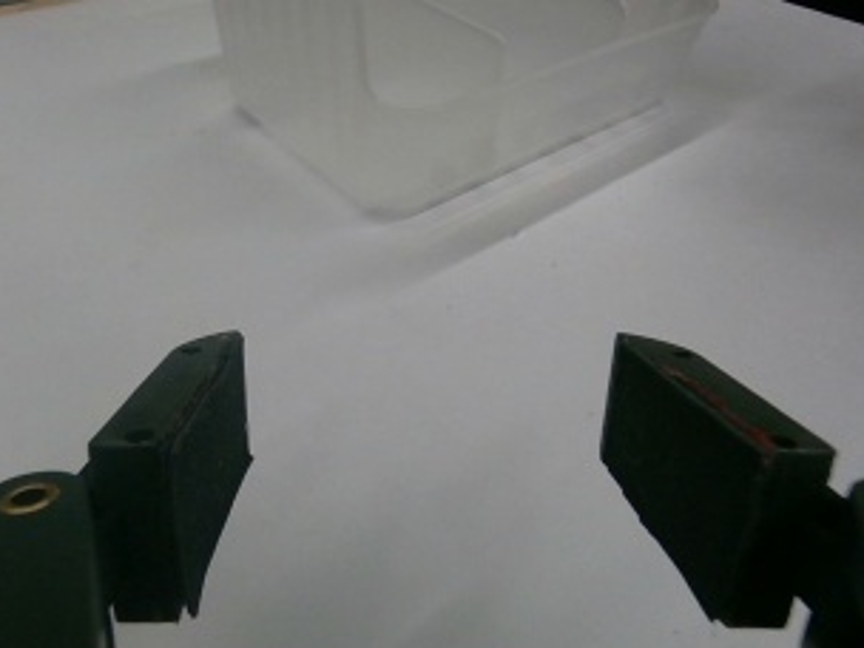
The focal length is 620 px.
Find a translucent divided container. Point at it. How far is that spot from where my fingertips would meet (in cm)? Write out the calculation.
Where the fingertips would meet: pixel (419, 382), depth ~ 11.4 cm
Translucent divided container: pixel (342, 78), depth ~ 21.4 cm
Forward = object depth - fingertip depth = 21.4 - 11.4 = 10.0 cm
Right of the fingertips ~ -1.8 cm
Down from the fingertips ~ -9.9 cm
Distance = sqrt(forward**2 + right**2 + down**2) = sqrt(10.0**2 + (-1.8)**2 + (-9.9)**2) = 14.2 cm
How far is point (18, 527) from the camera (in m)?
0.063
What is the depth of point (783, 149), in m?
0.318
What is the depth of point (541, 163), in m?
0.292
